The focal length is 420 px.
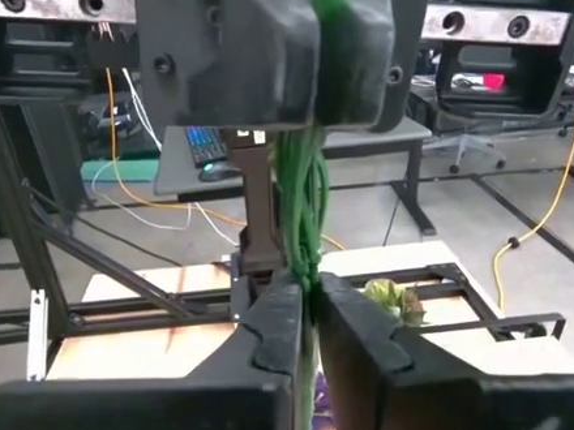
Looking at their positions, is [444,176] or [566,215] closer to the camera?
[566,215]

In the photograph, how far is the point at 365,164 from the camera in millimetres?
3479

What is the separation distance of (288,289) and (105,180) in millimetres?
3716

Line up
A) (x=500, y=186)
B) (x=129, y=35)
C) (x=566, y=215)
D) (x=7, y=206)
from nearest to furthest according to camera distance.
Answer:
1. (x=129, y=35)
2. (x=7, y=206)
3. (x=566, y=215)
4. (x=500, y=186)

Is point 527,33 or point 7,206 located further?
point 7,206

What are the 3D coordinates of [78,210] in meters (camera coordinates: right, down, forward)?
(-1.521, -0.033, 3.040)

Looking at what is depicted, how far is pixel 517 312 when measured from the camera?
6.388ft

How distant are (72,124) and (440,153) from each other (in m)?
2.888

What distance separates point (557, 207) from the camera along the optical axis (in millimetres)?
2774

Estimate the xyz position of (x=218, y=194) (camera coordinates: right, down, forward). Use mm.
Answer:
(-185, -55, 1140)

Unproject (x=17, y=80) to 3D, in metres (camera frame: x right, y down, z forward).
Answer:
(-0.087, -0.044, 0.133)

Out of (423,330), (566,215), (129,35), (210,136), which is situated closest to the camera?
(129,35)

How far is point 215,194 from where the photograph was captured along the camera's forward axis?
3.737ft

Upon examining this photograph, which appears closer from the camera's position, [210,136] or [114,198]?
[210,136]

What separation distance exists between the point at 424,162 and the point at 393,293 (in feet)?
9.976

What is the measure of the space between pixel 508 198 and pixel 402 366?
3212 mm

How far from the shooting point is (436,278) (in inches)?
32.28

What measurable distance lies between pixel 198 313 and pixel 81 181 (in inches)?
106.08

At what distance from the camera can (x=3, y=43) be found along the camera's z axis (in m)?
0.128

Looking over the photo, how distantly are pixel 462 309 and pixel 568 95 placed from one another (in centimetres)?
214.5

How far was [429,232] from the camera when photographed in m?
2.550

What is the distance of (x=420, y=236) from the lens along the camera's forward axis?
2527 millimetres

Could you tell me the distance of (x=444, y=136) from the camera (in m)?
3.650
